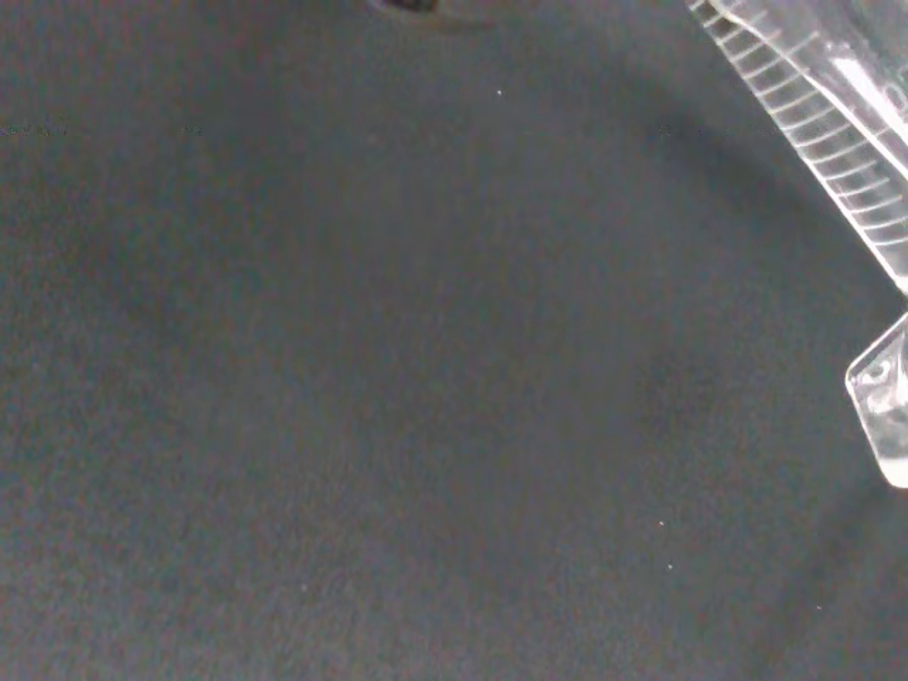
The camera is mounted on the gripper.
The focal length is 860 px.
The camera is 25.1 centimetres above the tabletop.
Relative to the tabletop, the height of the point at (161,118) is 0.0 centimetres.
